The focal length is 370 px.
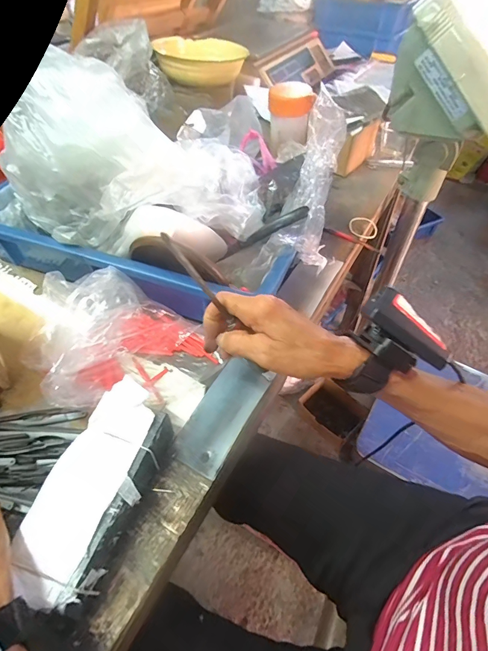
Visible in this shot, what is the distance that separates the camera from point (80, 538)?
266 millimetres

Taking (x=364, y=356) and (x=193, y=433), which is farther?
(x=193, y=433)

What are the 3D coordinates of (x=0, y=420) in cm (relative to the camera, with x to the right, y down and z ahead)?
(-23.7, 9.2, 36.2)

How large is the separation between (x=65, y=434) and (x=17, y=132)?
28.8cm

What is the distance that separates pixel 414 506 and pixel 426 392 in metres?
0.196

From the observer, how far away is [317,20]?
1.169 metres

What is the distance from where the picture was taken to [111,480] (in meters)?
0.291

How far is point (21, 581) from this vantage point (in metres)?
0.245

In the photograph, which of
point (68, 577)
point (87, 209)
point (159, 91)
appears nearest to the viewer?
point (68, 577)

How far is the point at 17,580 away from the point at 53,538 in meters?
0.029

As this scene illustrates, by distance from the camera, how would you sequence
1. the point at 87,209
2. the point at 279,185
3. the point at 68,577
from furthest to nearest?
the point at 279,185 → the point at 87,209 → the point at 68,577

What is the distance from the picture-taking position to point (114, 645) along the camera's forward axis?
26.1 centimetres

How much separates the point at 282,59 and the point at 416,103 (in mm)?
586

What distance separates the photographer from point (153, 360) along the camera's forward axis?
416mm

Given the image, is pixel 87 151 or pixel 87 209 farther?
pixel 87 209

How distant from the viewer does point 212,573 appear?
0.812m

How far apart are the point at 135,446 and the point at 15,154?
299 mm

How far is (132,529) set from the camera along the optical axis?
30.8 centimetres

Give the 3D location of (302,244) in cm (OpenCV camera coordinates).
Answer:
(6.2, -8.7, 40.0)

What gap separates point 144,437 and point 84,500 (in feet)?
0.204

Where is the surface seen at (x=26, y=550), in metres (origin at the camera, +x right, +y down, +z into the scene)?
(-0.151, 0.156, 0.258)

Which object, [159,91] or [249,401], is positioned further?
[159,91]

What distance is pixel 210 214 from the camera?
43.2 centimetres
